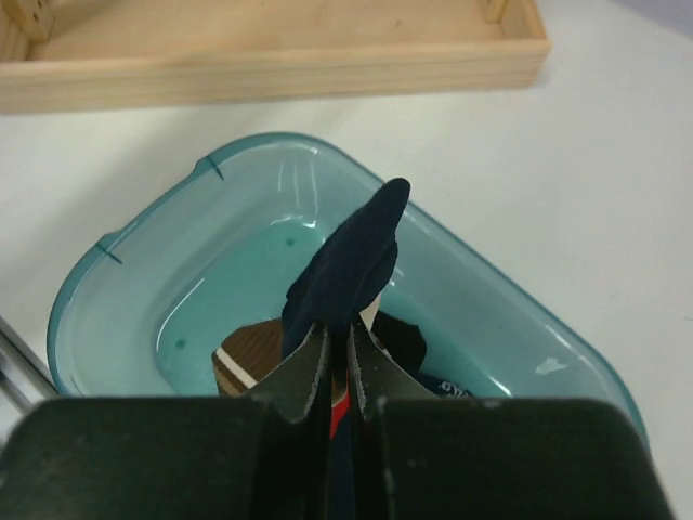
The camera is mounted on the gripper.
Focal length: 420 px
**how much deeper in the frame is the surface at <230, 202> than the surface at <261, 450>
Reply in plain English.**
31.4cm, approximately.

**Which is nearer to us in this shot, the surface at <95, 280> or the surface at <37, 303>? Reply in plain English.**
Pretty sure it's the surface at <95, 280>.

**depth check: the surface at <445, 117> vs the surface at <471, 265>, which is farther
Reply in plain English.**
The surface at <445, 117>.

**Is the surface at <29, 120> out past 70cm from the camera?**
nope

